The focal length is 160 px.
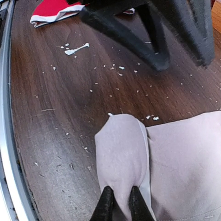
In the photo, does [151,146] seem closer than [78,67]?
Yes

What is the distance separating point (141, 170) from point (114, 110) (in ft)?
0.209

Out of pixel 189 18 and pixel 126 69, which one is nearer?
pixel 189 18

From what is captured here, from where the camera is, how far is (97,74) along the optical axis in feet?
0.524

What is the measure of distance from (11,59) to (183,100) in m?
0.228

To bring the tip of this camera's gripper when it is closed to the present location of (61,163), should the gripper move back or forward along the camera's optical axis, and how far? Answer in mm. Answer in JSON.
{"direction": "forward", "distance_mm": 27}

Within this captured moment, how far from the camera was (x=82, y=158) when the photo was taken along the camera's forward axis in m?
0.120

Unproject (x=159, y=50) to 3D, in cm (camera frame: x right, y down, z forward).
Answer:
(3.9, -4.9, 11.5)

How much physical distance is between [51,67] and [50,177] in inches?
4.71

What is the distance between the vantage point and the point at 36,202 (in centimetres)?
10.4

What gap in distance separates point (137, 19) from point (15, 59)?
0.191 metres

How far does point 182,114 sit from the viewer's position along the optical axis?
13.4 cm

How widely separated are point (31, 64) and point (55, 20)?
3.98 inches

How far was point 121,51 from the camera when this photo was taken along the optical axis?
17.6cm

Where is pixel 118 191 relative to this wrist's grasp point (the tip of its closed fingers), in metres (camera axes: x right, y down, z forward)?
(-0.003, -0.007, -0.010)

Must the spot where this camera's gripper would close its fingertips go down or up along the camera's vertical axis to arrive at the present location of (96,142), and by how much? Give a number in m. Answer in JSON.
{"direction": "up", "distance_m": 0.031}

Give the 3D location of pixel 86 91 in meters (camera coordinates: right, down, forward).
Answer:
(-0.024, -0.018, 0.150)

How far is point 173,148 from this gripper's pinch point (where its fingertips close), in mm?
48

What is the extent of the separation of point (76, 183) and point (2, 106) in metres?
0.118

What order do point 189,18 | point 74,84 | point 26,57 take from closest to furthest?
point 189,18
point 74,84
point 26,57

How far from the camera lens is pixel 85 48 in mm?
181

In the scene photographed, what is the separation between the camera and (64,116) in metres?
0.139

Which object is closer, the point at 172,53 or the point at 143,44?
the point at 143,44

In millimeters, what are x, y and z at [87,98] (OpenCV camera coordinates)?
(-22, -11, 147)

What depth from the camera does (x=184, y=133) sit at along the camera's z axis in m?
0.107

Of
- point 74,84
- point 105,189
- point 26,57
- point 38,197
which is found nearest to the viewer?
point 105,189

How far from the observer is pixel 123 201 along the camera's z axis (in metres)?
0.081
